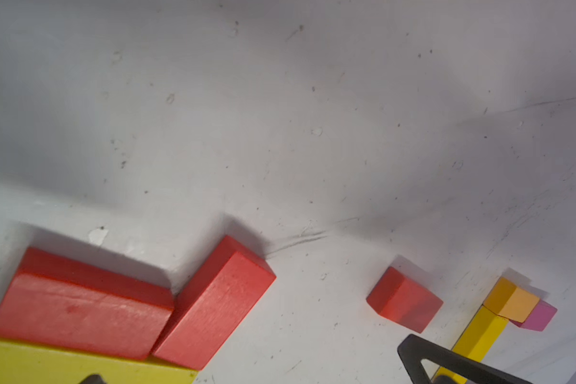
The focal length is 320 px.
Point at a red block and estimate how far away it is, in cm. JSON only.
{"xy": [232, 279], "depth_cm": 15.0}
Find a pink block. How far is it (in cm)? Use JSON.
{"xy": [543, 313], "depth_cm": 33.2}
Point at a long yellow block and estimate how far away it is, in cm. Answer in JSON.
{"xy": [18, 373], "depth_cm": 12.6}
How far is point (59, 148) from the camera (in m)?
0.115
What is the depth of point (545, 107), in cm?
22.2
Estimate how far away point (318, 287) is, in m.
0.198
